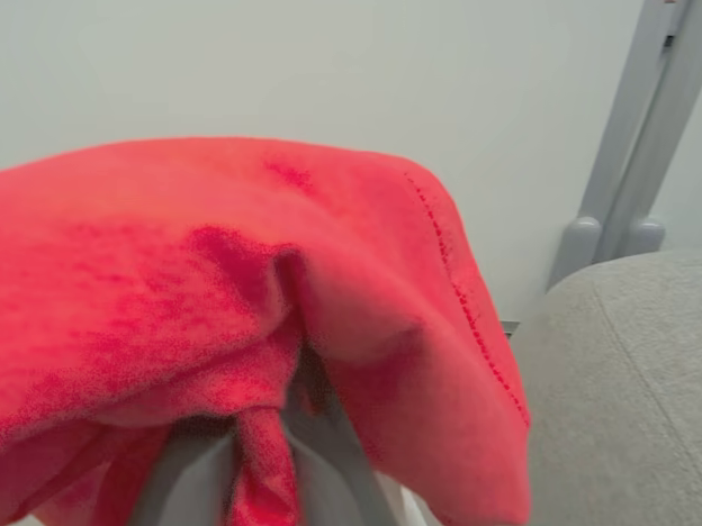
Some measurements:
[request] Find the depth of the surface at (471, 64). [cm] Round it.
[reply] 60 centimetres.
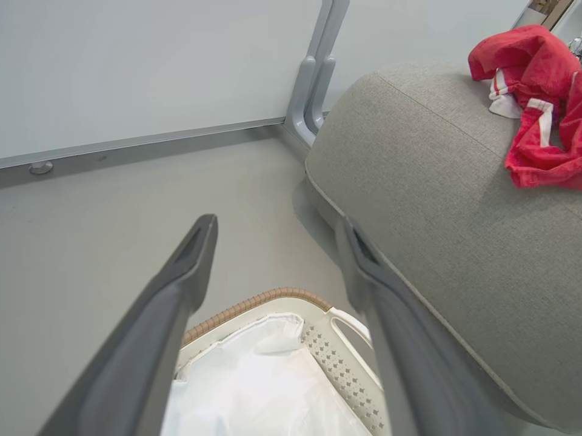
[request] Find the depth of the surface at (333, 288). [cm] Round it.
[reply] 51 centimetres.
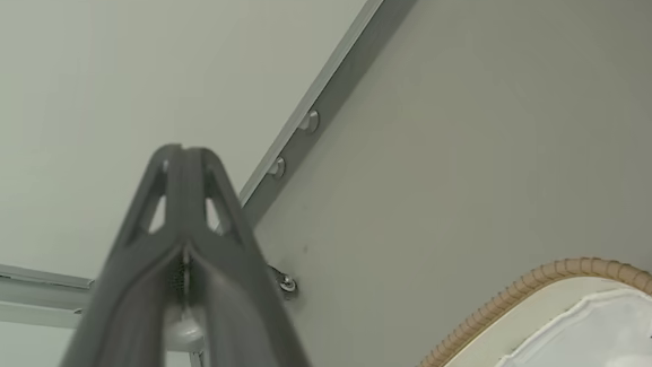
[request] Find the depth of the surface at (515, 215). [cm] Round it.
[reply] 58 centimetres.
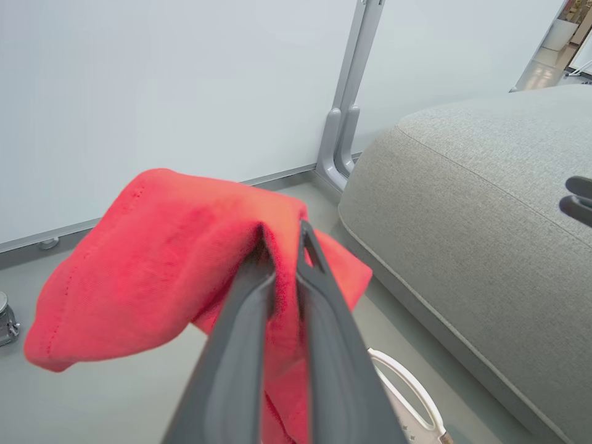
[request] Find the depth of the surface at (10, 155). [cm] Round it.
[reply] 40 centimetres.
